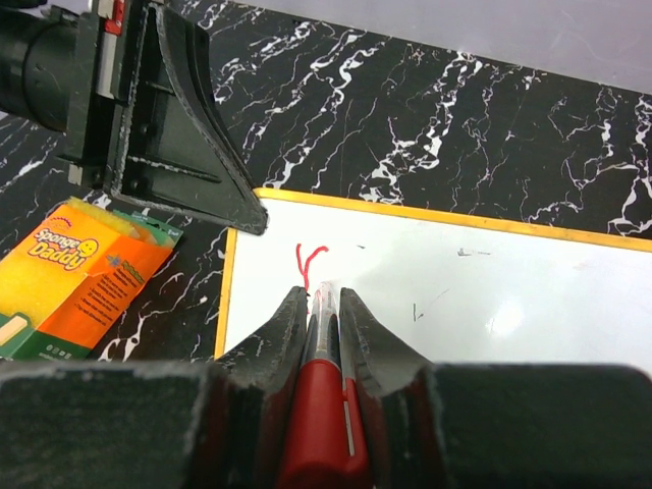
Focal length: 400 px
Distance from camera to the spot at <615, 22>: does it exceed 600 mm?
no
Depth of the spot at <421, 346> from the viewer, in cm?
roughly 20.7 cm
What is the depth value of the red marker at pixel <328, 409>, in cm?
roughly 7.5 cm
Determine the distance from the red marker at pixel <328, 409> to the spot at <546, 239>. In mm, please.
roughly 159 mm
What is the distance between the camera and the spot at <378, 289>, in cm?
roughly 21.0 cm
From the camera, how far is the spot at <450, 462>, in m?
roughly 0.031 m
